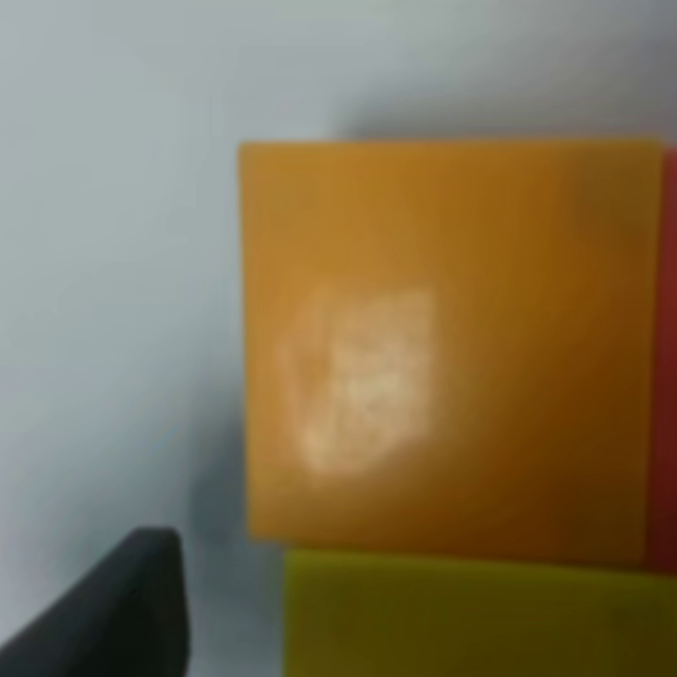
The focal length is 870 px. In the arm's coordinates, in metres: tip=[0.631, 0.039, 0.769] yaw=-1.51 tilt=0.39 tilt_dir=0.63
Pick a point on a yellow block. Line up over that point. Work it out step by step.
Yellow block: pixel (483, 624)
Spot straight below the gripper: (387, 561)
Gap right in the picture ≈ 0.014 m
Gap up in the picture ≈ 0.001 m
Picture right, in the arm's axes = (cos(yaw), sin(yaw)) = (cos(-1.51), sin(-1.51)) = (0.061, -0.998)
Picture up, in the arm's axes = (-sin(yaw), cos(yaw)) = (0.998, 0.061)
Move = gap right × picture right + gap up × picture up = 0.014 × (0.061, -0.998) + 0.001 × (0.998, 0.061) = (0.002, -0.014) m
Target = tip + move = (0.631, 0.039) + (0.002, -0.014) = (0.633, 0.025) m
Distance to move = √(0.002² + (-0.014)²) = 0.014 m
Already lined up (within 0.02 m)? 0.014 < 0.02, so yes
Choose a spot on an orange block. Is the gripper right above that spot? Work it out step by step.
Orange block: pixel (453, 345)
Spot straight below the gripper: (387, 561)
Gap right in the picture ≈ 0.011 m
Gap up in the picture ≈ 0.032 m
Picture right, in the arm's axes = (cos(yaw), sin(yaw)) = (cos(-1.51), sin(-1.51)) = (0.061, -0.998)
Picture up, in the arm's axes = (-sin(yaw), cos(yaw)) = (0.998, 0.061)
Move = gap right × picture right + gap up × picture up = 0.011 × (0.061, -0.998) + 0.032 × (0.998, 0.061) = (0.033, -0.009) m
Target = tip + move = (0.631, 0.039) + (0.033, -0.009) = (0.664, 0.030) m
Distance to move = √(0.033² + (-0.009)²) = 0.034 m
Lined up (within 0.02 m)? 0.034 ≥ 0.02, so no
